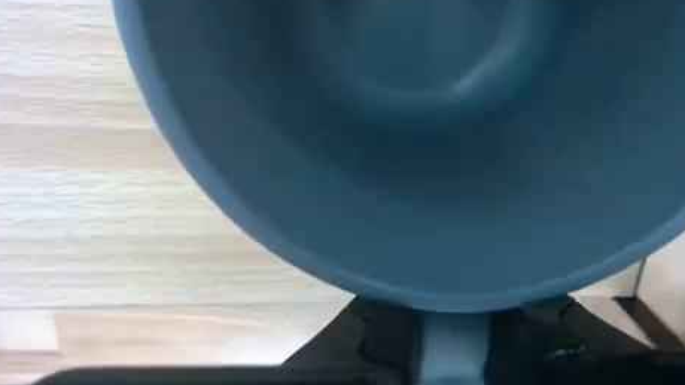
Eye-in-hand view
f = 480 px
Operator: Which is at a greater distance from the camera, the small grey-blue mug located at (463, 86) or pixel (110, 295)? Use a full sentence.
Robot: As for the small grey-blue mug located at (463, 86) and pixel (110, 295), the farther away is pixel (110, 295).
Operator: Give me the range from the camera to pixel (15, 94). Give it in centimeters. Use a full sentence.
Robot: The camera sees pixel (15, 94) at a depth of 19.3 centimeters.
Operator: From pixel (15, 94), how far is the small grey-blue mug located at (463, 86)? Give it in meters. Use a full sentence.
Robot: Pixel (15, 94) and the small grey-blue mug located at (463, 86) are 0.167 meters apart.
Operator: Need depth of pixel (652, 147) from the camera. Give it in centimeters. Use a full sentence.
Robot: Pixel (652, 147) is at a depth of 7.9 centimeters.
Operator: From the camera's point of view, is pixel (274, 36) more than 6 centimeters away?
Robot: Yes.
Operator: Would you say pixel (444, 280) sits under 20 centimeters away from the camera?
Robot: Yes.
